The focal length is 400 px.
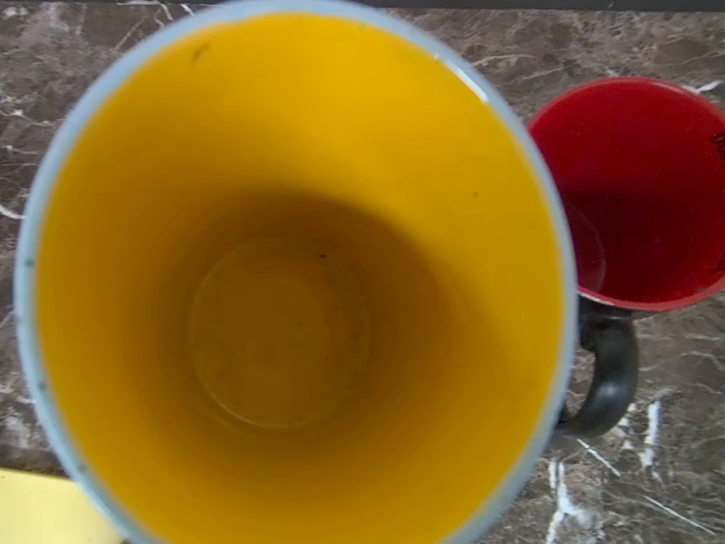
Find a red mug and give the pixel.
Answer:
[647,192]

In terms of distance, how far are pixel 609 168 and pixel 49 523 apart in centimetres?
42.5

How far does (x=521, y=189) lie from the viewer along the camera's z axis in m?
0.069

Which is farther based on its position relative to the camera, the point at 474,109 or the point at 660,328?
the point at 660,328

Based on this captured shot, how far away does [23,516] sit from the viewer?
0.243 meters

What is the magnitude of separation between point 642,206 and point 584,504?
0.569 feet

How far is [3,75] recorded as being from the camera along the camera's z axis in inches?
13.26

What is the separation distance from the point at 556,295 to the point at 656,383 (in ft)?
0.923

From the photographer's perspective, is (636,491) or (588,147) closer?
(588,147)

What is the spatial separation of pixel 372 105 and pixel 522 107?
0.300 m

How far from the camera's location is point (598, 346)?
193mm

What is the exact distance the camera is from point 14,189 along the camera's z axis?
0.309 meters

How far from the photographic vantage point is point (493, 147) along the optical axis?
0.228 feet

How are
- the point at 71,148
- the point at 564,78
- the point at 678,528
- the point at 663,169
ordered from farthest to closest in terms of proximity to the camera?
the point at 564,78 → the point at 678,528 → the point at 663,169 → the point at 71,148

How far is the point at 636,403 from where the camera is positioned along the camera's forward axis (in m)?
0.284

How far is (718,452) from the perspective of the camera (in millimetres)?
279

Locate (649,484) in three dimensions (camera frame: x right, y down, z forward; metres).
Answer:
(0.176, 0.125, 0.272)

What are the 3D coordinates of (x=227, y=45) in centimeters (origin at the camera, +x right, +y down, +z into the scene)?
(-2.2, -3.4, 6.2)
